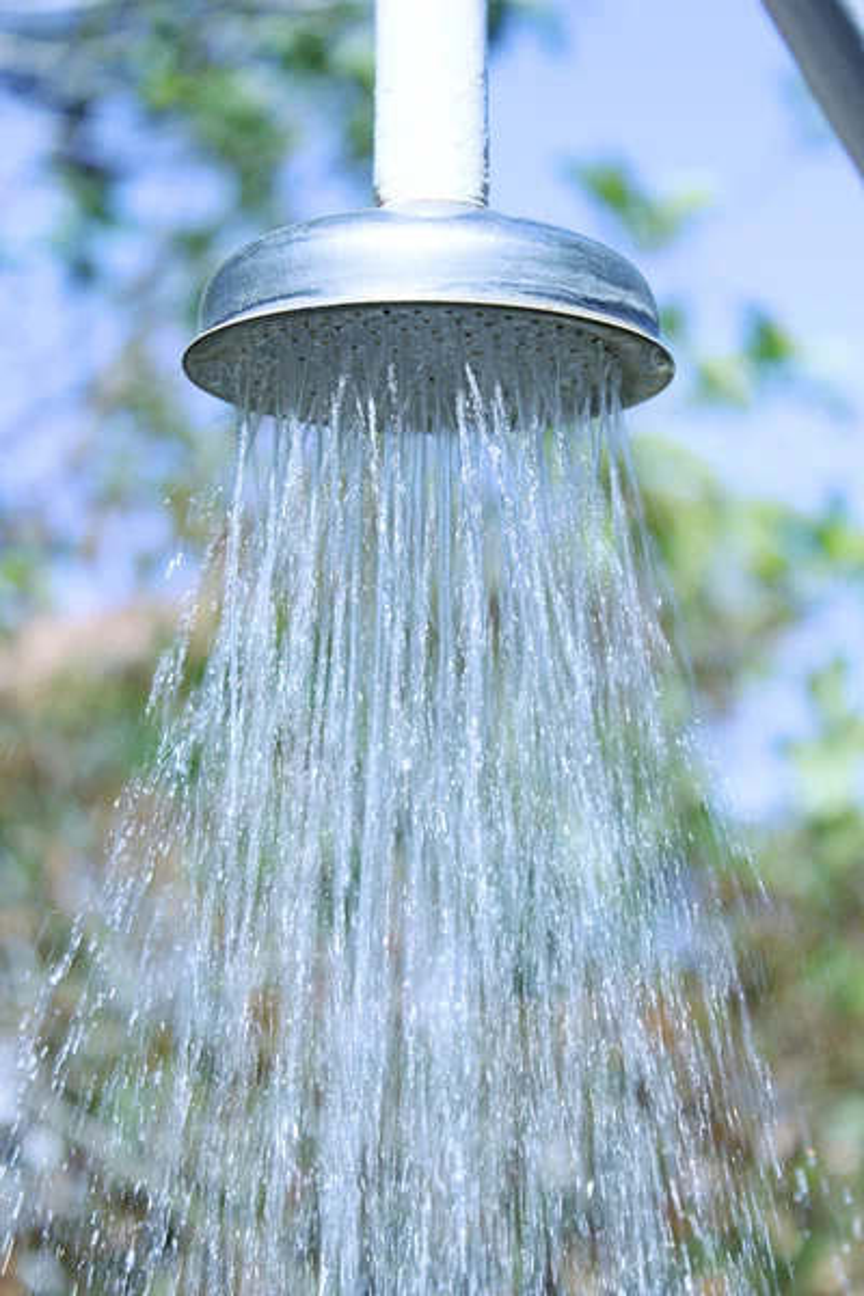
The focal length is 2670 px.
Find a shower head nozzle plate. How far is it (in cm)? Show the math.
Location: (422, 303)
Endpoints: (201, 307), (651, 299)
Size in pixels = sqrt((651 - 201)^2 + (307 - 299)^2) = 450 px
Actual size ≈ 13.7 cm
Distance = focal length * actual size / size in pixels = 2670 * 13.7 / 450 = 81.3 cm
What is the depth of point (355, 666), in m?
1.02
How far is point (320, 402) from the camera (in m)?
0.90
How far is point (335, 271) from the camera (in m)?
0.80
